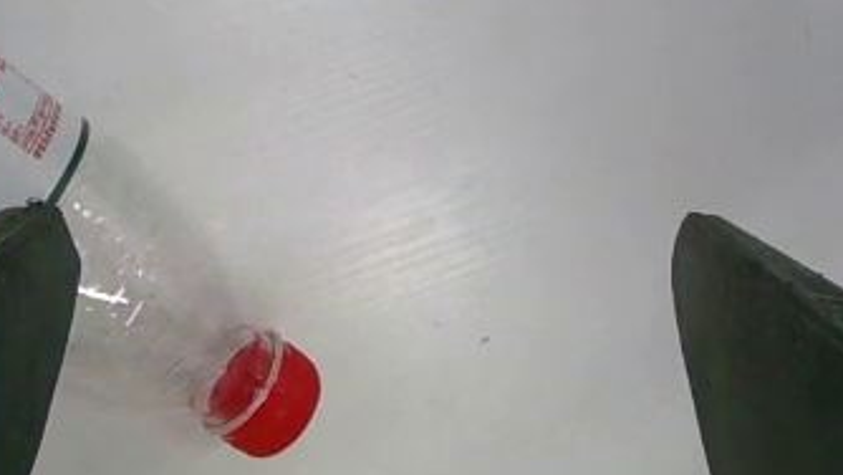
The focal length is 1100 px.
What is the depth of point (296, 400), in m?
0.30
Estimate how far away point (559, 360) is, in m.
0.42
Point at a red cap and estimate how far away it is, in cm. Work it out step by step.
Position in the image: (266, 397)
Endpoints: (237, 449), (293, 347)
Size in the image = √((293 - 237)² + (449 - 347)²) = 116 px
True size ≈ 3.1 cm
Depth = focal length × true size / size in the image = 1100 × 3.1 / 116 = 29.4 cm
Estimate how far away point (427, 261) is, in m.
0.39
